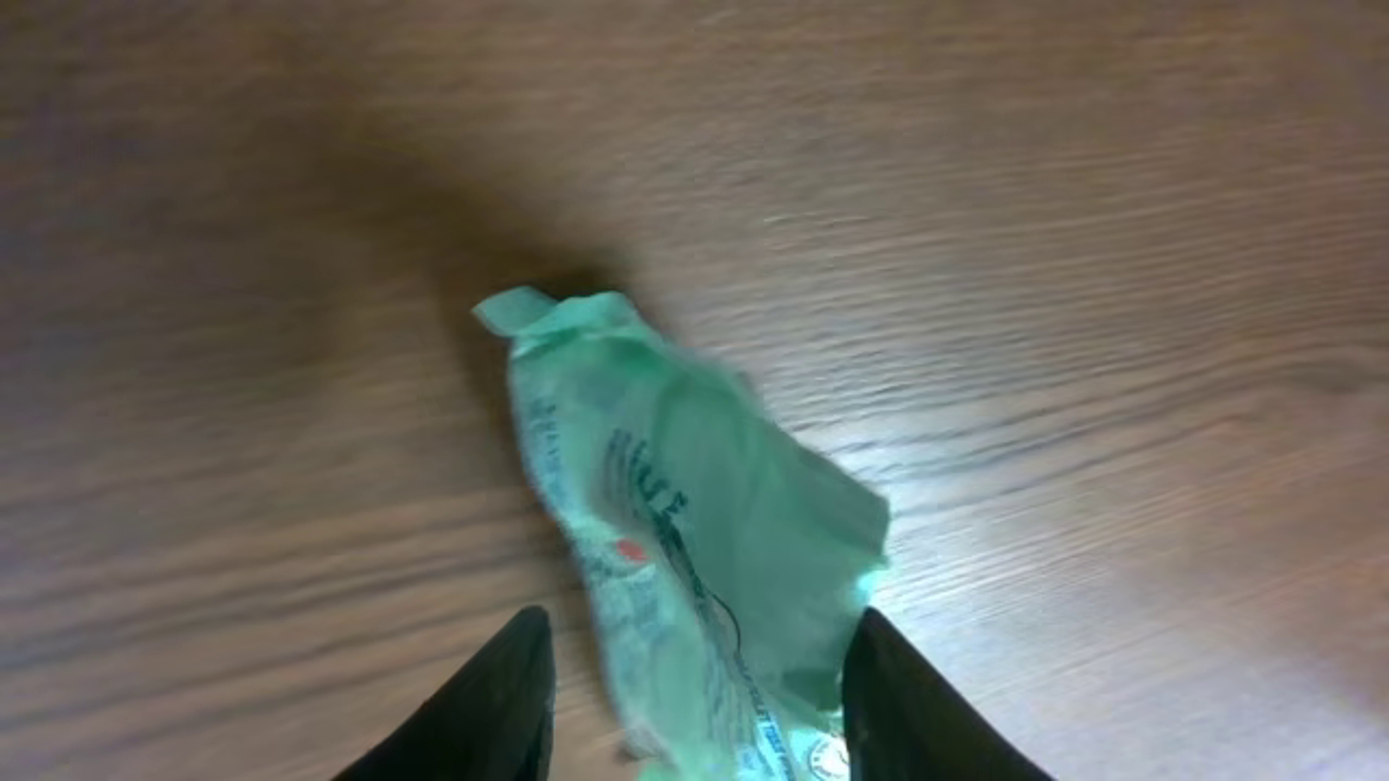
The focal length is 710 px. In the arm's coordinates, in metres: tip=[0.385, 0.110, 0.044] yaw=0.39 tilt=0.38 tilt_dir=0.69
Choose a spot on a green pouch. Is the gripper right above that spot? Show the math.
Green pouch: pixel (725, 532)
Going straight down, the gripper lands at: (686, 647)
Gap right in the picture: about 0.008 m
Gap up in the picture: about 0.014 m
Picture right, in the arm's axes = (cos(yaw), sin(yaw)) = (cos(0.39), sin(0.39)) = (0.925, 0.380)
Picture up, in the arm's axes = (-sin(yaw), cos(yaw)) = (-0.380, 0.925)
Move = gap right * picture right + gap up * picture up = 0.008 * (0.925, 0.380) + 0.014 * (-0.380, 0.925) = (0.002, 0.016) m
Target = tip + move = (0.385, 0.110) + (0.002, 0.016) = (0.387, 0.126) m
Distance to move = sqrt(0.002^2 + 0.016^2) = 0.016 m
Lined up (within 0.02 m)? 0.016 < 0.02, so yes
